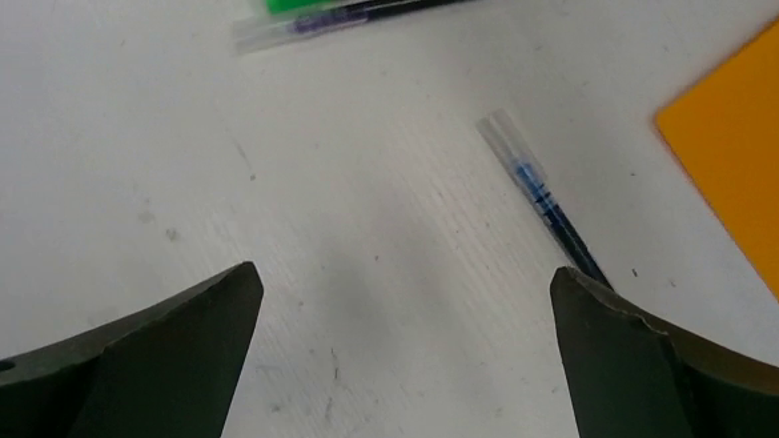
Q1. Would it be wrong to say the gripper is to the right of the purple pen at x=264, y=33 in the wrist camera image?
A1. No.

Q2. Which is horizontally closer to the image's right edge, the blue pen at x=496, y=127 or the purple pen at x=264, y=33?
A2. The blue pen.

